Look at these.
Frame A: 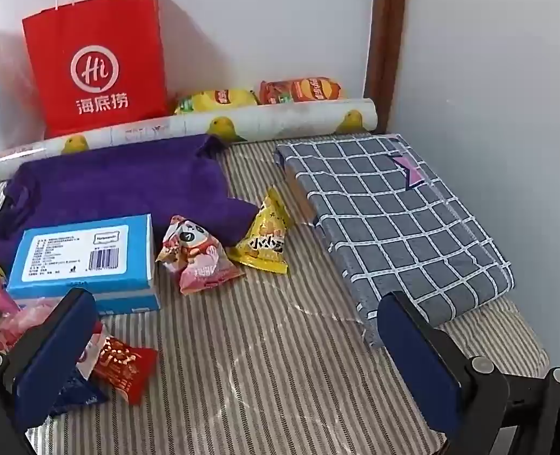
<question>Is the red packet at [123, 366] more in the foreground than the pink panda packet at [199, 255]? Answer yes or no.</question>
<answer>Yes</answer>
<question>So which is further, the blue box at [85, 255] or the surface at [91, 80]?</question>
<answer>surface at [91, 80]</answer>
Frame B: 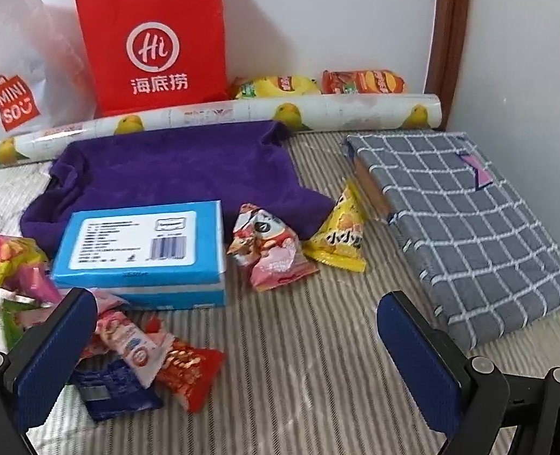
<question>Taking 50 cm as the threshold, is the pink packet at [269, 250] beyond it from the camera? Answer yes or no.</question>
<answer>No</answer>
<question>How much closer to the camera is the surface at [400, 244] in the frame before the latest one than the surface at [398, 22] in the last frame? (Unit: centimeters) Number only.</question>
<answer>19.7</answer>
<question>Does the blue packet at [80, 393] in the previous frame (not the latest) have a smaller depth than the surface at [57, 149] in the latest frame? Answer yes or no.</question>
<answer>Yes</answer>
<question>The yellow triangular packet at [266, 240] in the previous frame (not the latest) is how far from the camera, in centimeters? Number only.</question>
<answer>35.6</answer>
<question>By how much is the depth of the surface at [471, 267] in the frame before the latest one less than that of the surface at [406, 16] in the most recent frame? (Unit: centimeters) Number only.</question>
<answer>21.0</answer>
